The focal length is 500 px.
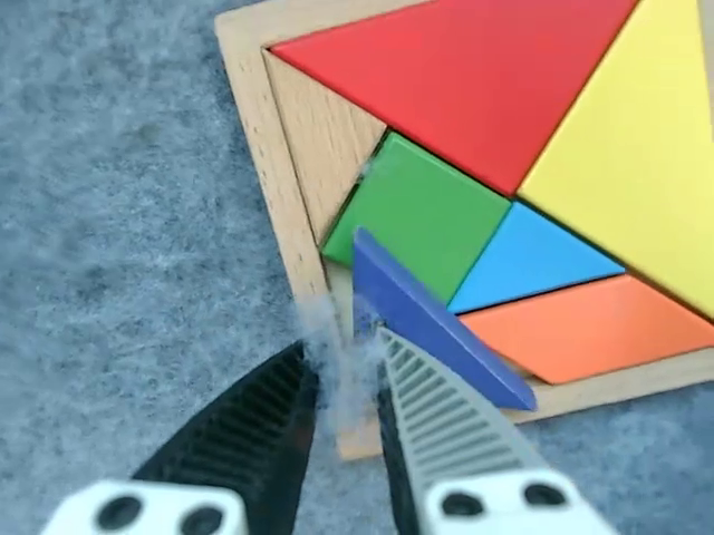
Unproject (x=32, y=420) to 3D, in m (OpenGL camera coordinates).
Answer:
(-0.092, -0.043, -0.143)

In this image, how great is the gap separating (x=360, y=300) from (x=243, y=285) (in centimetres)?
3.4

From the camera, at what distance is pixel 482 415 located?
0.313ft

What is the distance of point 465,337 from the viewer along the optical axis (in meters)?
0.12

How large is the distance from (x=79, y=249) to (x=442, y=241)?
3.76 inches

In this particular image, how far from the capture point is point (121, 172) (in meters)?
0.13

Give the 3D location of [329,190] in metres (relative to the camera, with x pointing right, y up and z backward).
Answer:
(-0.007, 0.020, -0.125)

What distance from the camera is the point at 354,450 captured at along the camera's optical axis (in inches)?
5.51

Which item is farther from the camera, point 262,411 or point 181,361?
point 181,361

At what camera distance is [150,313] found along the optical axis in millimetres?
139

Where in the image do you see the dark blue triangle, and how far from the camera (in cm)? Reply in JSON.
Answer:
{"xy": [430, 318], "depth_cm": 12.2}

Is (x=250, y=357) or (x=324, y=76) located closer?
(x=324, y=76)

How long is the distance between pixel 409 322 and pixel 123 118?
8.9 centimetres

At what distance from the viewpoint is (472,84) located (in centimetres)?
12.0

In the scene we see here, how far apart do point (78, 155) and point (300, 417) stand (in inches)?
3.49

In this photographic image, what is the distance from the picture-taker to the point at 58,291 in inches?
5.38

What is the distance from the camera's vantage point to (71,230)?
5.26 inches

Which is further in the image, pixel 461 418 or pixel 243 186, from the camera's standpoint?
pixel 243 186
